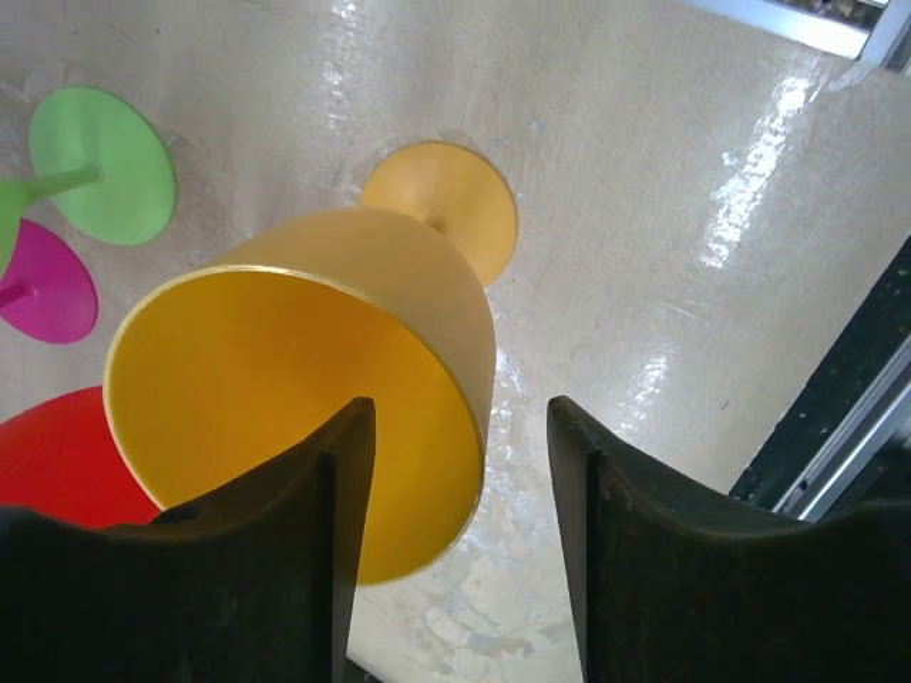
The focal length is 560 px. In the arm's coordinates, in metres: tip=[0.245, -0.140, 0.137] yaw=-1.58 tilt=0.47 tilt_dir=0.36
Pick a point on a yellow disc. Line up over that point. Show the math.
Yellow disc: at (437, 184)
Spot straight below the gripper: (512, 263)
Offset right in the image ≈ -0.034 m
Offset up in the image ≈ 0.036 m
Image right, in the arm's axes = (cos(yaw), sin(yaw)) = (cos(-1.58), sin(-1.58)) = (-0.009, -1.000)
Image up, in the arm's axes = (-sin(yaw), cos(yaw)) = (1.000, -0.009)
Move = offset right * image right + offset up * image up = -0.034 * (-0.009, -1.000) + 0.036 * (1.000, -0.009) = (0.036, 0.034) m
Goal = tip + move = (0.245, -0.140) + (0.036, 0.034) = (0.281, -0.106) m
Distance to move = sqrt(0.036^2 + 0.034^2) = 0.050 m
Lined up before moving (within 0.02 m)? 0.050 >= 0.02, so no
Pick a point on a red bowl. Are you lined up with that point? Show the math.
Red bowl: at (64, 470)
Spot straight below the gripper: (512, 263)
Offset right in the image ≈ -0.119 m
Offset up in the image ≈ -0.025 m
Image right, in the arm's axes = (cos(yaw), sin(yaw)) = (cos(-1.58), sin(-1.58)) = (-0.009, -1.000)
Image up, in the arm's axes = (-sin(yaw), cos(yaw)) = (1.000, -0.009)
Move = offset right * image right + offset up * image up = -0.119 * (-0.009, -1.000) + (-0.025) * (1.000, -0.009) = (-0.024, 0.119) m
Goal = tip + move = (0.245, -0.140) + (-0.024, 0.119) = (0.221, -0.021) m
Distance to move = sqrt((-0.024)^2 + 0.119^2) = 0.121 m
Lined up (within 0.02 m)? 0.121 >= 0.02, so no
